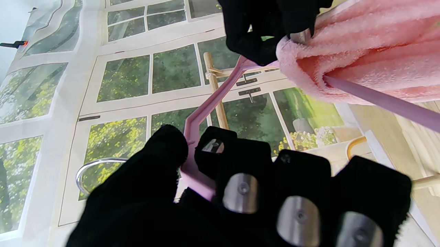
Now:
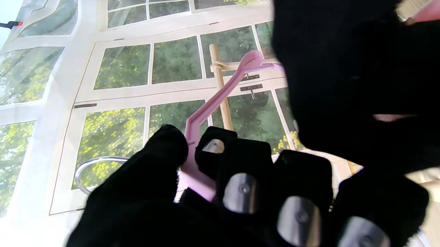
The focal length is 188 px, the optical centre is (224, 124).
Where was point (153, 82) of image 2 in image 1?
[153, 91]
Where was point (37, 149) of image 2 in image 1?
[45, 163]
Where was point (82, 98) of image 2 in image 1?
[86, 111]
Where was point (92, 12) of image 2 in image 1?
[93, 28]
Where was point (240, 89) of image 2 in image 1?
[239, 93]
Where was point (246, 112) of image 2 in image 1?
[246, 115]
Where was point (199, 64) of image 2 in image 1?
[197, 71]
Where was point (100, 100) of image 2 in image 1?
[103, 112]
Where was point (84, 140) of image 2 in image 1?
[89, 152]
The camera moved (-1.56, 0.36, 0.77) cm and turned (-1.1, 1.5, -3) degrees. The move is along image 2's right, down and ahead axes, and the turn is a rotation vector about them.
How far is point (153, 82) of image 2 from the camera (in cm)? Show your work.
Same point in image 1: (153, 91)
Lens distortion: small
Corrected for the turn = (153, 91) rotated by (1.1, -1.5, 3) degrees = (149, 83)
Disparity in x = 149 - 153 = -4 px, too small to triangulate
Depth: about 61.9 cm
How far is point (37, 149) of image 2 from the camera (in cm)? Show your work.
Same point in image 1: (45, 163)
Lens distortion: small
Corrected for the turn = (45, 163) rotated by (1.1, -1.5, 3) degrees = (34, 150)
Disparity in x = 34 - 37 = -3 px, too small to triangulate
Depth: about 49.0 cm
